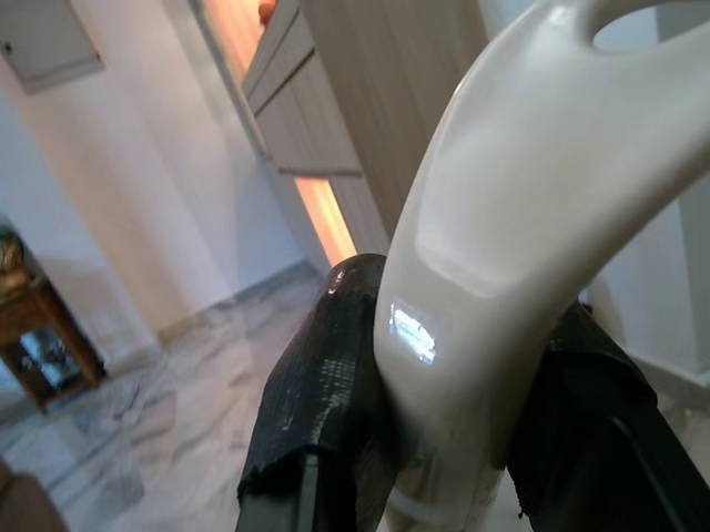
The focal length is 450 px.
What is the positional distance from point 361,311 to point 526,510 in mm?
39

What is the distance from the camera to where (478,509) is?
0.244 feet

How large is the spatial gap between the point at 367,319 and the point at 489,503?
0.134ft

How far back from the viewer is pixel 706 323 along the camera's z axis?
0.943 meters

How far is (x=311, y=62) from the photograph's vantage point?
107.2cm

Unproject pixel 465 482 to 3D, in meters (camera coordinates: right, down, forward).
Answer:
(0.017, 0.035, 0.069)

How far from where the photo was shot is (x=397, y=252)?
0.206ft

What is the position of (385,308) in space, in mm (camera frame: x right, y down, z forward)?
(4, 7, 63)

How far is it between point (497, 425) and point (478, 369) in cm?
1.2

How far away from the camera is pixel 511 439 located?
6.9cm

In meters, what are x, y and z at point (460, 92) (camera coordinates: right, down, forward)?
(0.015, -0.024, 0.066)

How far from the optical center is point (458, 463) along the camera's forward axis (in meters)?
0.066

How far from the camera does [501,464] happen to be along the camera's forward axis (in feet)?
0.230

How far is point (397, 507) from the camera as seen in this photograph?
0.225 feet

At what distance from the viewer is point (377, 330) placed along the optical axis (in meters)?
0.064

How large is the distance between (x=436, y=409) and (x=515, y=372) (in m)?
0.011
